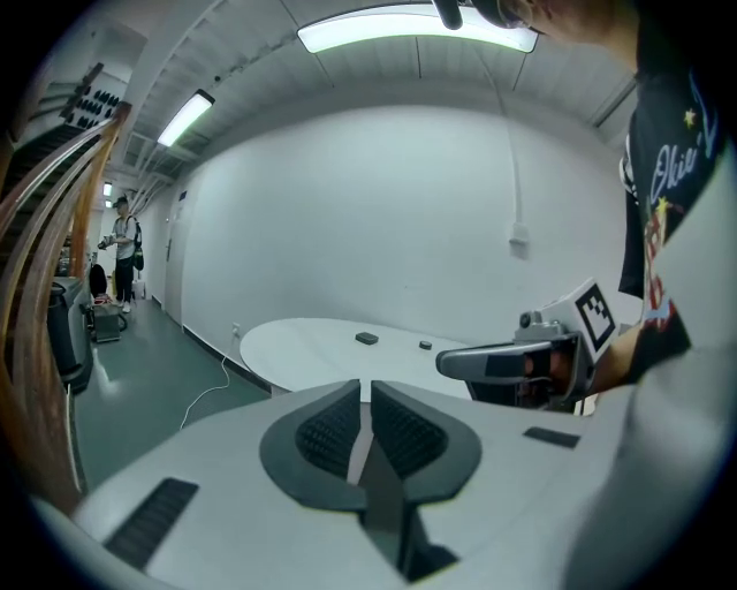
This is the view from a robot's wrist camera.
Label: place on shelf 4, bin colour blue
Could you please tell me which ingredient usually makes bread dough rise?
Usually yeast
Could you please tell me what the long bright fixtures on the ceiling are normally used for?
They are normally used to light up the room.
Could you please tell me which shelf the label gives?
Shelf 4
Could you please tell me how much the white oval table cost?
I'm afraid the photo can't tell me what the table cost.
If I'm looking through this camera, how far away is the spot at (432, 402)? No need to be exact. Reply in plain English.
It's about 75 millimeters away.
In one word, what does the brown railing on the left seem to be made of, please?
Wood
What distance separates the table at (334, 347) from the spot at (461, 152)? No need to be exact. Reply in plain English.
They're about 1171 millimeters apart.
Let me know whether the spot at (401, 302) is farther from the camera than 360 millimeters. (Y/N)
Y.
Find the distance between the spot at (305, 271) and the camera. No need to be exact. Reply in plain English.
Close to 1020 millimeters.
